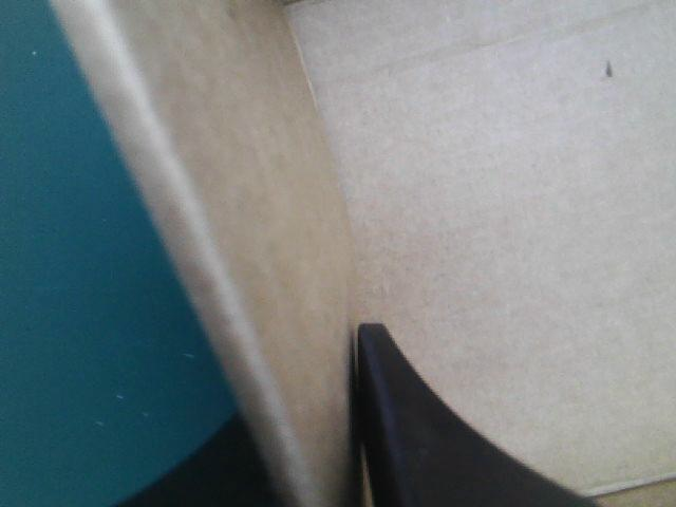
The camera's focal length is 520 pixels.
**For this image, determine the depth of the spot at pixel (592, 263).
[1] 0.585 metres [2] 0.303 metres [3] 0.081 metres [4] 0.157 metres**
4

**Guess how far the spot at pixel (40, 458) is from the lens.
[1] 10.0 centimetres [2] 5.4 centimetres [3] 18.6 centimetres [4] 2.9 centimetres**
3

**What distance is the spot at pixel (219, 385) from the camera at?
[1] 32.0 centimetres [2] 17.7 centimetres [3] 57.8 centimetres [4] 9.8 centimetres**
2

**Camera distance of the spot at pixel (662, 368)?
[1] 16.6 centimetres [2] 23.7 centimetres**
1

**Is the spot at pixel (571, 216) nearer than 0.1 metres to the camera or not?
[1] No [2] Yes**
1

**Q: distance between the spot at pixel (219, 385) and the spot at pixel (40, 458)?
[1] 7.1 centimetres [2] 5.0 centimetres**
1

